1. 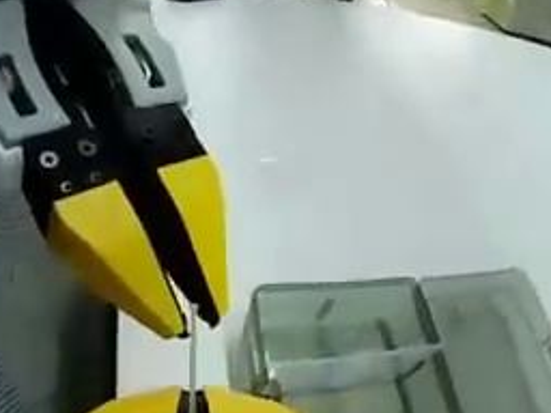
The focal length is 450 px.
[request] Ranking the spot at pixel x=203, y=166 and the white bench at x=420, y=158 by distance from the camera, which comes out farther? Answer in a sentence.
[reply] The white bench at x=420, y=158 sits farther back.
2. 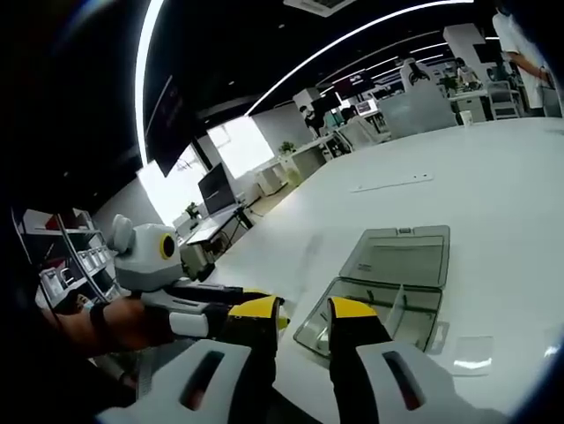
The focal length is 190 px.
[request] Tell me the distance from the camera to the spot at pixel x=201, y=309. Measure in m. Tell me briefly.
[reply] About 0.120m.
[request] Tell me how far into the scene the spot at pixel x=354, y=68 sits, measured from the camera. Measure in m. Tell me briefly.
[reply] 4.176m from the camera.
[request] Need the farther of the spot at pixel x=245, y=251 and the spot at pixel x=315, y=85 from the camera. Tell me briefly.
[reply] The spot at pixel x=315, y=85.
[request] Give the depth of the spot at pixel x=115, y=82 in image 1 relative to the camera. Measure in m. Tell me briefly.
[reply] About 0.141m from the camera.
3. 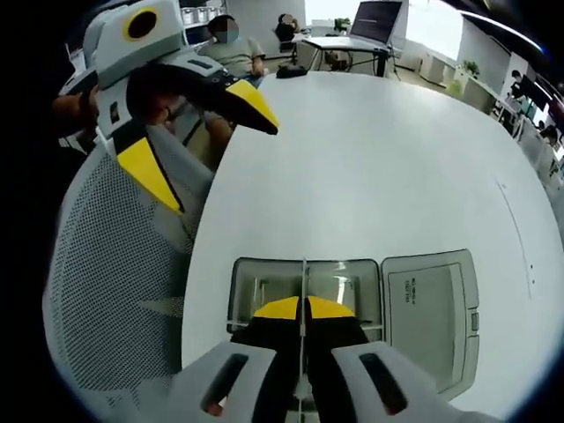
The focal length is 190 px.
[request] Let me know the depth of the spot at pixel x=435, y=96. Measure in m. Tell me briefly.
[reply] Close to 0.443m.
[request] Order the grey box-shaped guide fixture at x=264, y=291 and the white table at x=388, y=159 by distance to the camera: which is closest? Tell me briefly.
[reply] Should be the grey box-shaped guide fixture.
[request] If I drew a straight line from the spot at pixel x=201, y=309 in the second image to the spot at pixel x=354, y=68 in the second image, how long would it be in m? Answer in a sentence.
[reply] I get 6.363m.
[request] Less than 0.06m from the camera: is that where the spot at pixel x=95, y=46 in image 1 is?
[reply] No.
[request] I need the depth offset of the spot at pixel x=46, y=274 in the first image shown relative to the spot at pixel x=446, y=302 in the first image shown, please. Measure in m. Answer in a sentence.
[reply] That's about -0.049m.
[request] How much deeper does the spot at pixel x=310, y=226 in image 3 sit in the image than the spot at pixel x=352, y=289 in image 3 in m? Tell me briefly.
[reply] By about 0.042m.
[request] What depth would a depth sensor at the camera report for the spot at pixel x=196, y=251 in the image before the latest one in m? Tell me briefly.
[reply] Close to 2.065m.
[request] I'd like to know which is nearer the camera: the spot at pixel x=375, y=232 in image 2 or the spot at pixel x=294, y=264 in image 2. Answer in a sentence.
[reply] The spot at pixel x=375, y=232 in image 2 is nearer.
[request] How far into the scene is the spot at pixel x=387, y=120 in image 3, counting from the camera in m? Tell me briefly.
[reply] Depth: 0.324m.
